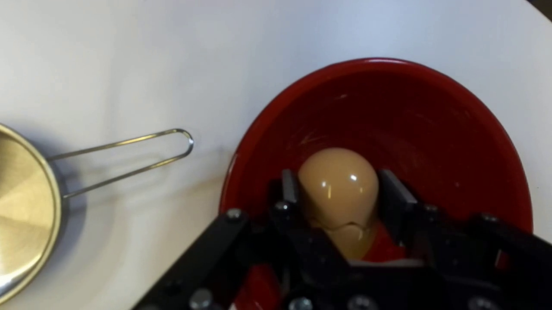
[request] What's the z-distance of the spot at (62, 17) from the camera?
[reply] 19 centimeters
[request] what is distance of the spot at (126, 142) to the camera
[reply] 19 centimeters
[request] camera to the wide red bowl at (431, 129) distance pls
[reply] 18 centimeters
